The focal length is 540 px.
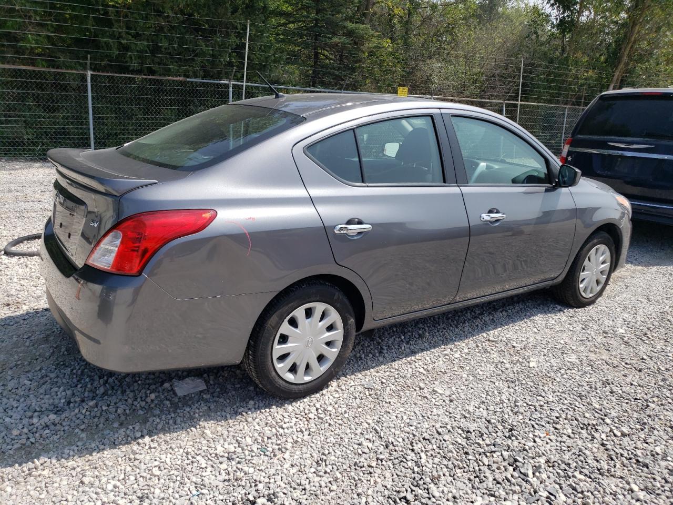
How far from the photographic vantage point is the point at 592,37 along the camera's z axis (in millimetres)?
21656

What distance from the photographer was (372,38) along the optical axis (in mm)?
15773

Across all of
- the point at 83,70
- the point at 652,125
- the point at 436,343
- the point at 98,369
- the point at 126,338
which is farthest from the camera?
the point at 83,70

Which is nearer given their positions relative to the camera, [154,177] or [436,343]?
[154,177]

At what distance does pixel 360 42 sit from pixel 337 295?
45.6ft

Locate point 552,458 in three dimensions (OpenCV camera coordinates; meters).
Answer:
(1.10, 1.05, 2.74)

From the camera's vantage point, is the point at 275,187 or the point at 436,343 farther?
the point at 436,343

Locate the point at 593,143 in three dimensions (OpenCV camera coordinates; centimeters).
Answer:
(328, -139, 686)

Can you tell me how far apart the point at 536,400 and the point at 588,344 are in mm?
1063

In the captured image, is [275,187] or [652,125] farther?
[652,125]

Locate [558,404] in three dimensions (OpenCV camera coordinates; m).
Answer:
(1.33, 0.91, 3.22)

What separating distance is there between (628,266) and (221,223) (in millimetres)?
5212

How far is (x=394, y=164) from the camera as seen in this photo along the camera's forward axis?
135 inches

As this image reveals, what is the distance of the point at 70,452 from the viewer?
259 centimetres

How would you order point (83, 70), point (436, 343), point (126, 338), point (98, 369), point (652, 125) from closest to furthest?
point (126, 338) → point (98, 369) → point (436, 343) → point (652, 125) → point (83, 70)

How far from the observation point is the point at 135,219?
8.04 feet

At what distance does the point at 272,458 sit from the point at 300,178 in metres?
1.45

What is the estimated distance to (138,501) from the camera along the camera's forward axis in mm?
2328

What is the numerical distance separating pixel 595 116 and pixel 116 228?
6.47 metres

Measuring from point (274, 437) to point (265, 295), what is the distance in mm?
745

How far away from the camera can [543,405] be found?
10.5 ft

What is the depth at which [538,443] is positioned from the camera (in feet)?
9.36

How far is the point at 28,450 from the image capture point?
2.58 metres
